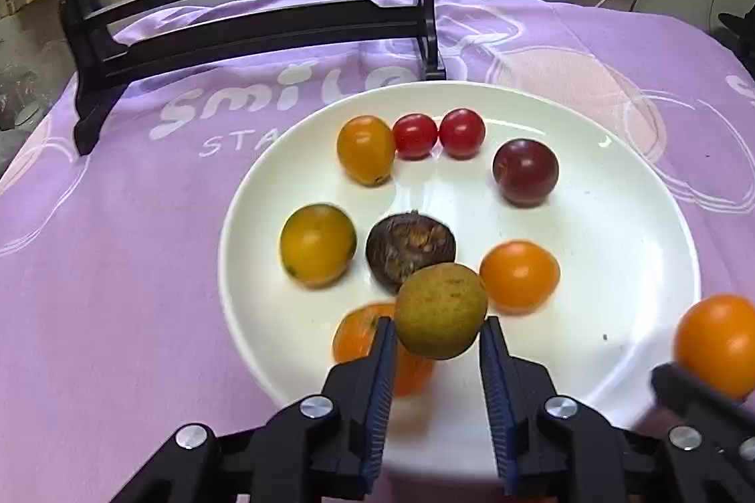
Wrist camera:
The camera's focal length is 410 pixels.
Input: In standard image coordinates, where y grows downward, which of the dark plum or the greenish-yellow fruit seen at (441, 311) has the larger y value?
Output: the greenish-yellow fruit
Input: If you swept your eyes up from the bottom edge of the picture, which of the dark plum or the greenish-yellow fruit seen at (441, 311) would you come to first?
Output: the greenish-yellow fruit
Input: If the lens is focused on the dark plum, should I tell the photographer to turn the focus farther or nearer to sharpen the greenish-yellow fruit seen at (441, 311)?
Output: nearer
